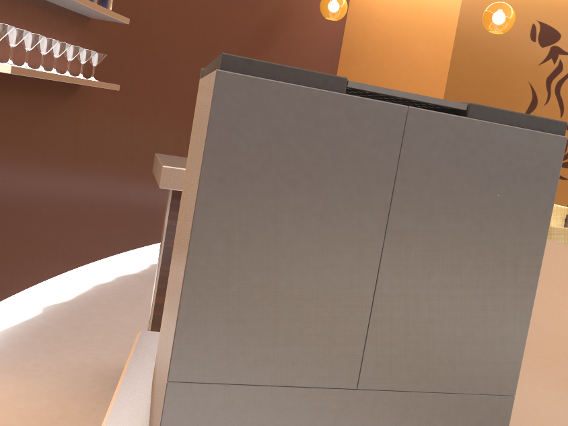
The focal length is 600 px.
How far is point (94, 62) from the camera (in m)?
3.652
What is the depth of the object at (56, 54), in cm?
325.5
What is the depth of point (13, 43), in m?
2.731
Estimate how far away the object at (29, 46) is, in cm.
295.5
